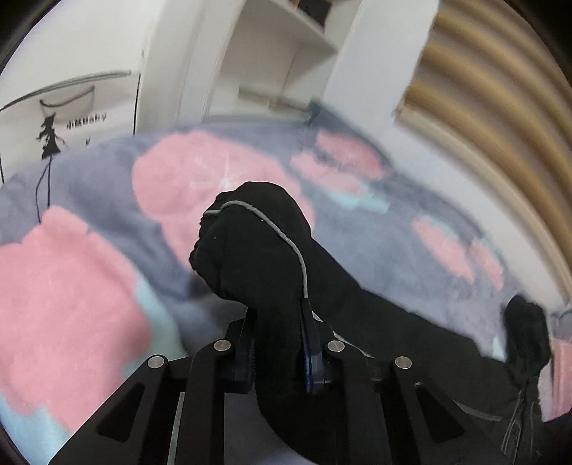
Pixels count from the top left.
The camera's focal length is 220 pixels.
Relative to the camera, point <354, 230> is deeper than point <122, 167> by 11cm.
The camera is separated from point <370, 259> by 29cm.
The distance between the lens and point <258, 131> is 50cm.
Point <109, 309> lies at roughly 13cm from the camera.
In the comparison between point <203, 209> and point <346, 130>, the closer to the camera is point <203, 209>.
